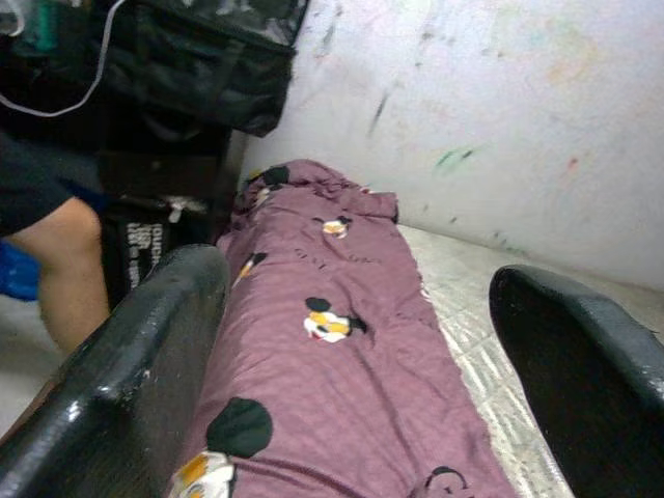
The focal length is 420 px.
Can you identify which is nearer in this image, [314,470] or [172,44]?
[314,470]

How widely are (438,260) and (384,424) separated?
2.579 ft

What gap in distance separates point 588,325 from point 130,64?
3.451 ft

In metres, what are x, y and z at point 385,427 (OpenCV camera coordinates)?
(0.074, 0.262, 0.614)

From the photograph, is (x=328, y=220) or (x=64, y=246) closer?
(x=64, y=246)

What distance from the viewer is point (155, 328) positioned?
0.06m

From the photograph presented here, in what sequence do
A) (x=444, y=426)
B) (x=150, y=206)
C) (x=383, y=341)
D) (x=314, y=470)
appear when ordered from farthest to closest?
(x=150, y=206), (x=383, y=341), (x=444, y=426), (x=314, y=470)

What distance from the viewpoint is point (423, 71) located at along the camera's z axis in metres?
1.35

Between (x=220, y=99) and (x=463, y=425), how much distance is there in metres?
0.83

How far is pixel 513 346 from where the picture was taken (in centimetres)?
9.3

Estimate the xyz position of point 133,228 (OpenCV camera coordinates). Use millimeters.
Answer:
(-537, -54, 1118)

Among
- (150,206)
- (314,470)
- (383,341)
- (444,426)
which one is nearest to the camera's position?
(314,470)

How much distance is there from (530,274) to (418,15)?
4.640ft

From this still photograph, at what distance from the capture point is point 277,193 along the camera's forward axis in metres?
1.30

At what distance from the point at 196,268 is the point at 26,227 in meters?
0.82

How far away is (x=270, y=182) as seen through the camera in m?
1.35

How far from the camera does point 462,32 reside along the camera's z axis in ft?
4.31

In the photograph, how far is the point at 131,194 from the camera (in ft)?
3.53

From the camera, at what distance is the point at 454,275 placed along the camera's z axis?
49.40 inches

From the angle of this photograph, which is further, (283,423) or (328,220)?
(328,220)

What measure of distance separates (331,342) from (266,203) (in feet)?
2.01

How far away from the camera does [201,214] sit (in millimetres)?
1140

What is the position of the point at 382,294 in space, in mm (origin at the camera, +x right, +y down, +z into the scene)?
(106, 102, 949)
